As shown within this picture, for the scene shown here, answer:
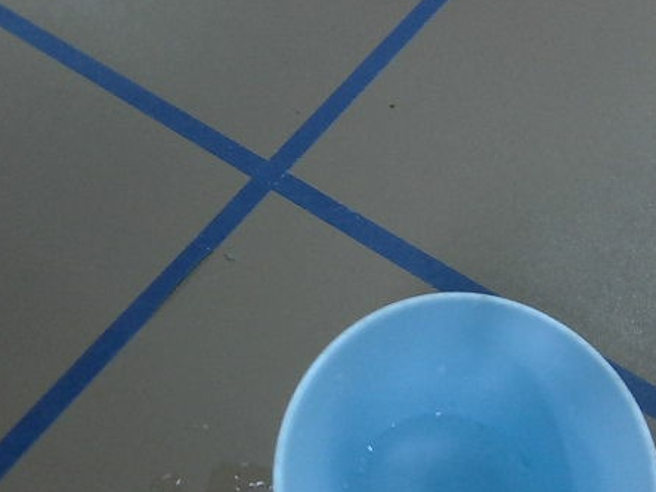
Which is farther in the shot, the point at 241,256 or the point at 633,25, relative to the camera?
the point at 633,25

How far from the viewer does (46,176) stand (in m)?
0.286

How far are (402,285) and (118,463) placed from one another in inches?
4.45

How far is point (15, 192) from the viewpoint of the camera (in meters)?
0.283

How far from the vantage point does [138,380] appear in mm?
239

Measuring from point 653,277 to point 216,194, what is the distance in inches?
6.62

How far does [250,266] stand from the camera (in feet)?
0.842

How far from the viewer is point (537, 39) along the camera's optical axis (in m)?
0.300

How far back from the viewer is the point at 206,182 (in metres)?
0.277

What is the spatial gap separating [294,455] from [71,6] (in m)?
0.261

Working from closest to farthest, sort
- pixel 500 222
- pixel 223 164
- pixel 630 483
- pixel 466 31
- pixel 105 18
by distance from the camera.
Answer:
1. pixel 630 483
2. pixel 500 222
3. pixel 223 164
4. pixel 466 31
5. pixel 105 18

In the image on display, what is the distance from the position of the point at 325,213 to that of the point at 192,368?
7.7 centimetres

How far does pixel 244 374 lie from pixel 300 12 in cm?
17.5

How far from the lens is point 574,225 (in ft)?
0.828

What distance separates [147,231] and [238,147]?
0.051 m

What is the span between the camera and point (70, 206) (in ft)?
0.910

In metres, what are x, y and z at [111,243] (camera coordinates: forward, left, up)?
(0.267, 0.083, 0.001)

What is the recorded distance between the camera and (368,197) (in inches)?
10.51

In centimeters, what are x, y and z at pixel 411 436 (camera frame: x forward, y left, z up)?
(21.6, -2.7, -6.1)

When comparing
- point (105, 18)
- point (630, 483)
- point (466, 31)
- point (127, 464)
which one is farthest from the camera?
point (105, 18)

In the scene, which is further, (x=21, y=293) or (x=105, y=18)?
(x=105, y=18)

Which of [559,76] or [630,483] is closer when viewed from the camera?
[630,483]

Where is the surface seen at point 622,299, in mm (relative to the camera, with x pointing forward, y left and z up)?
(236, -104, -19)
